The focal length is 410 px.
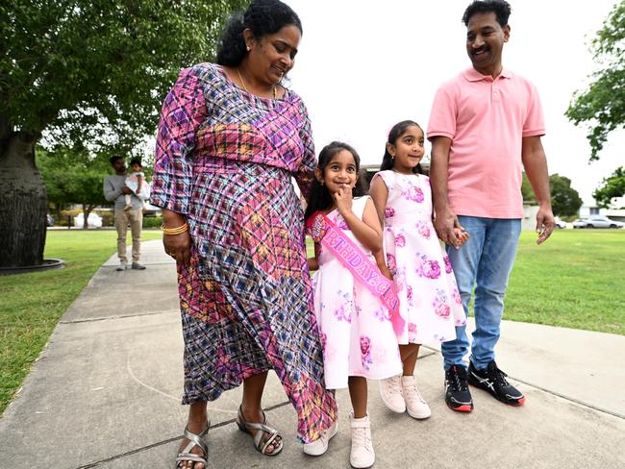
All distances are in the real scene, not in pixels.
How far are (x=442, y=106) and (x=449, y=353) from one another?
56.3 inches

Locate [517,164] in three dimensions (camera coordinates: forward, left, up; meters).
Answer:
(2.35, -1.19, 0.40)

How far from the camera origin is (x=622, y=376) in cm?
258

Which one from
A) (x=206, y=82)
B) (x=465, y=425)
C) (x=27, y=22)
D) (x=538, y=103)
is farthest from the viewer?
(x=27, y=22)

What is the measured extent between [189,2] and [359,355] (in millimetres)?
6106

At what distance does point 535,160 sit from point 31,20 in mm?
6217

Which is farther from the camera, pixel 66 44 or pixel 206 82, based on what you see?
pixel 66 44

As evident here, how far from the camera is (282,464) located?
1.73 m

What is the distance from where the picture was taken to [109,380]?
8.26 feet

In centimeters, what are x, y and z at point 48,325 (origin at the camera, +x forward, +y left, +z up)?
(365, 238, -82)

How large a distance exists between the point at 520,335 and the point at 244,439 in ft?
8.55

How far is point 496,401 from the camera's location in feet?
7.46

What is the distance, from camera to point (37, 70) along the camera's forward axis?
5770 mm

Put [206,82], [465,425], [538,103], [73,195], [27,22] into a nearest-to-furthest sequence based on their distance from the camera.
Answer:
[206,82] → [465,425] → [538,103] → [27,22] → [73,195]

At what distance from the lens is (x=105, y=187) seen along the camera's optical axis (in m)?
6.70

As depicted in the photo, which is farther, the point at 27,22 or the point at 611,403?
the point at 27,22

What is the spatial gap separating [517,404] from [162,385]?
2034mm

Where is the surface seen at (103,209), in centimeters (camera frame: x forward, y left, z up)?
(5147, 2654, 323)

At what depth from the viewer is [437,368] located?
8.97 feet

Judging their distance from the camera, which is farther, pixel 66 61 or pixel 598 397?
pixel 66 61

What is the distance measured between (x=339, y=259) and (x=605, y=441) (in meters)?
1.47

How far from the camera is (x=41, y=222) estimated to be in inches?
310

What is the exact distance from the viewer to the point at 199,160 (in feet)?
5.60
